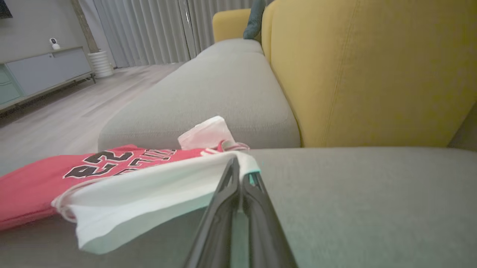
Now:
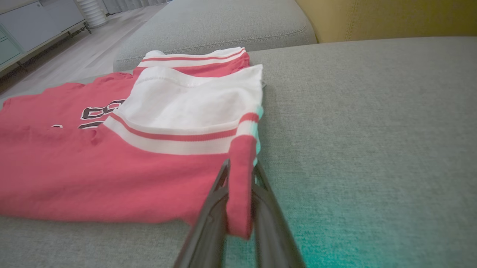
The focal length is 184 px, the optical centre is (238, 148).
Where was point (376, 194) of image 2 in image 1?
out of view
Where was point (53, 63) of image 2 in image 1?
[50, 108]
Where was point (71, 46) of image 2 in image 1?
[73, 93]
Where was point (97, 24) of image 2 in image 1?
[103, 76]
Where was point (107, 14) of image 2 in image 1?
[115, 67]
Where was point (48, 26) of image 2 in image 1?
[54, 74]
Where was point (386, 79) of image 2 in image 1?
[359, 234]
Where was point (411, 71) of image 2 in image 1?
[386, 220]
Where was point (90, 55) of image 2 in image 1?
[89, 105]
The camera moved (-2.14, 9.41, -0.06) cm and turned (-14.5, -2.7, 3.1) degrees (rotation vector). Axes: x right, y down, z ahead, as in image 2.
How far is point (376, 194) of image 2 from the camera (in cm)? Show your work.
Match in image 1: out of view, so can't triangulate
Estimated depth ~ 10.3 cm
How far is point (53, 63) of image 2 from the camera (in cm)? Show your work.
Match in image 1: (50, 108)
Lens distortion: too large to triangulate
Estimated depth ~ 175.7 cm
